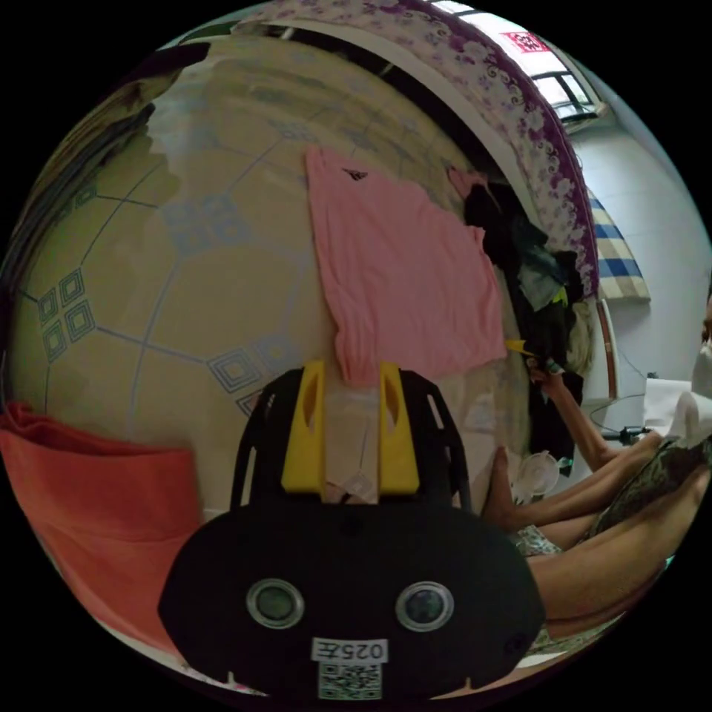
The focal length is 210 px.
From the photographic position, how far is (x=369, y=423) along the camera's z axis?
0.242 meters

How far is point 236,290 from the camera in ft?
0.546

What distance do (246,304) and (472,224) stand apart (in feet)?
2.548

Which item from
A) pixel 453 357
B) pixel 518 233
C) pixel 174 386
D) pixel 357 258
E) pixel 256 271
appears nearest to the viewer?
pixel 174 386

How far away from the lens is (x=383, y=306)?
266 millimetres

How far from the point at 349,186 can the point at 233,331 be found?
290 millimetres

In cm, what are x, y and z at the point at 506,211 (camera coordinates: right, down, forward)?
(79.9, -82.2, 77.0)

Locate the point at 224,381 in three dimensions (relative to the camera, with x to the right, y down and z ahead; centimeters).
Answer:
(-11.3, 1.5, 15.6)

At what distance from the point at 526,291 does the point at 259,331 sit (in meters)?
1.089

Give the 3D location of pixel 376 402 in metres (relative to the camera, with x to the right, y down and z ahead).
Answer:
(0.023, 0.046, 0.251)

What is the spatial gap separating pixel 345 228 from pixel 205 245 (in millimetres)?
178

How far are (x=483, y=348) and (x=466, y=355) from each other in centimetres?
10.3

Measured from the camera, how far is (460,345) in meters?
0.368

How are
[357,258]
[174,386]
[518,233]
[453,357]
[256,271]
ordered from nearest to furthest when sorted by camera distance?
1. [174,386]
2. [256,271]
3. [357,258]
4. [453,357]
5. [518,233]

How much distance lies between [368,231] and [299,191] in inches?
4.49

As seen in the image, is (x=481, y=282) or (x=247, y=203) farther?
(x=481, y=282)

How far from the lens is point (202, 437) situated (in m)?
0.139

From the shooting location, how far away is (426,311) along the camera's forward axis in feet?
1.037

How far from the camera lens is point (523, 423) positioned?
29.75 inches

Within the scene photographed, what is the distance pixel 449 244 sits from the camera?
40.4 centimetres

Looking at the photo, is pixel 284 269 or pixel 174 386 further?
pixel 284 269

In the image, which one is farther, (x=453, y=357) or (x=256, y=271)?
(x=453, y=357)

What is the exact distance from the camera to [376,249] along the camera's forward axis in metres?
0.274
